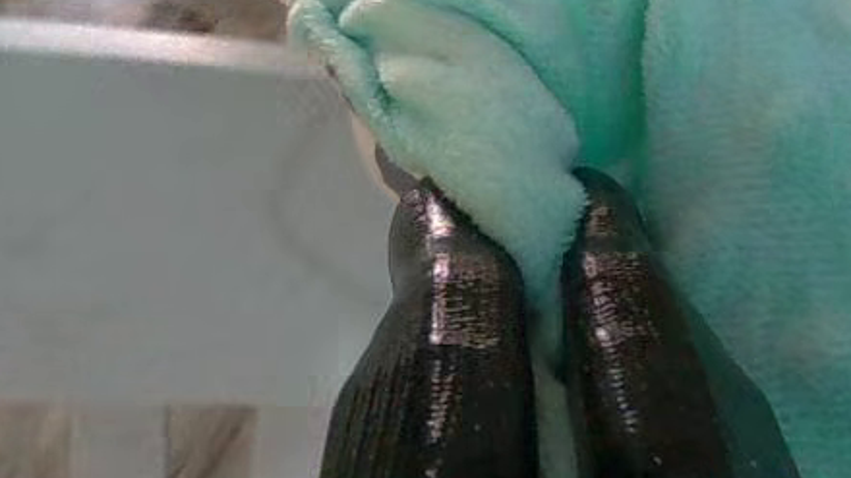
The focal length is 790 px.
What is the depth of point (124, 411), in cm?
39.5
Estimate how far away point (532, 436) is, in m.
0.063
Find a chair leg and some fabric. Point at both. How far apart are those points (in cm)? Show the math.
Chair leg: pixel (120, 444), depth ≈ 41.0 cm
Fabric: pixel (821, 57), depth ≈ 10.5 cm
Difference across the image ≈ 28.2 cm
Depth difference = 41.0 − 10.5 = 30.5 cm
Total distance = √(difference across the image² + depth difference²) = √(28.2² + 30.5²) = 41.5 cm
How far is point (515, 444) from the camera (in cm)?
6.1
